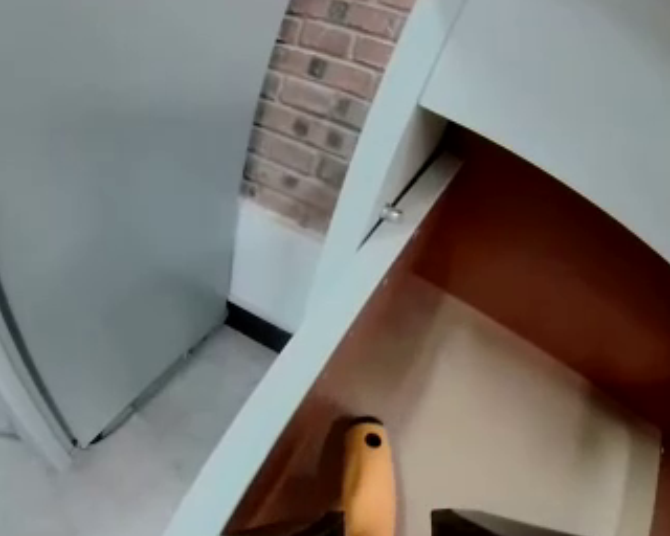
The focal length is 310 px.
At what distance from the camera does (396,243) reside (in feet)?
0.402

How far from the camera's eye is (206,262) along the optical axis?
0.714m

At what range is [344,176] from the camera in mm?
688

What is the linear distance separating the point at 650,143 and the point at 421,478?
0.190m

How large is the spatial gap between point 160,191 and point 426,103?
517mm

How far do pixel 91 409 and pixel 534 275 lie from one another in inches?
27.71

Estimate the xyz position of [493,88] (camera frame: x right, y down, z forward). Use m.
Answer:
(0.045, -0.058, 0.089)

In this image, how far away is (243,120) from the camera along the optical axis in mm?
621

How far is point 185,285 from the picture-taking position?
0.669 m

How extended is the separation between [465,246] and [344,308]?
0.148 meters

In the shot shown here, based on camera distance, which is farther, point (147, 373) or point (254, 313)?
point (254, 313)

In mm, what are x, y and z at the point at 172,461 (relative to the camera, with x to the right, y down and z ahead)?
(-352, 373, 546)

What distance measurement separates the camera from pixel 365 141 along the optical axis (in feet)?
0.372

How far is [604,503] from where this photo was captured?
13.6cm

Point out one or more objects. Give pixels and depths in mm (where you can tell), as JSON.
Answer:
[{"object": "open drawer", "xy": [551, 436], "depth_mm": 172}, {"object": "screwdriver", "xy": [367, 520]}]

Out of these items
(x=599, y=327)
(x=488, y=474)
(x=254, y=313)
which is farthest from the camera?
(x=254, y=313)

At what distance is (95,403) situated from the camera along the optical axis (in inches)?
19.38

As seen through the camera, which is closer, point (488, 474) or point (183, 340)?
point (488, 474)
